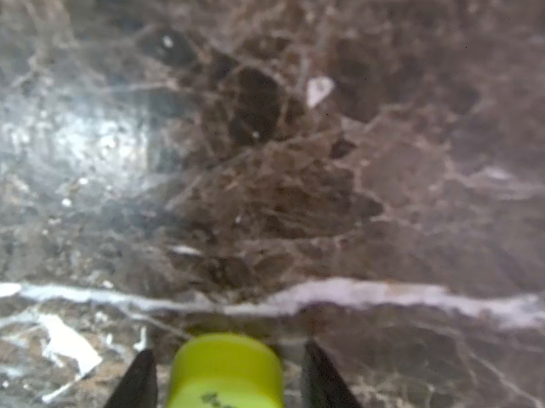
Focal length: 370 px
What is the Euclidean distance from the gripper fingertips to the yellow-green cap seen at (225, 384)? about 9 mm
